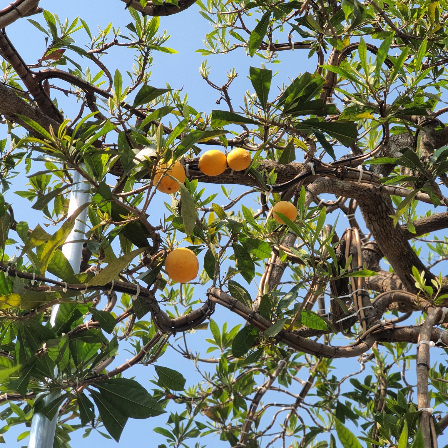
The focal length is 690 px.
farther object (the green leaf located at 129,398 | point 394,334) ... Point 394,334.
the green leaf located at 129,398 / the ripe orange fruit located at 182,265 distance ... 210 mm.
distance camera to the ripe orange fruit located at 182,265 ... 1001 mm.
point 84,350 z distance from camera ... 1052 mm.
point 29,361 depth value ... 971 mm.
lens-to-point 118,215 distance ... 1038 mm.
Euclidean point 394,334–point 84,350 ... 503 mm.
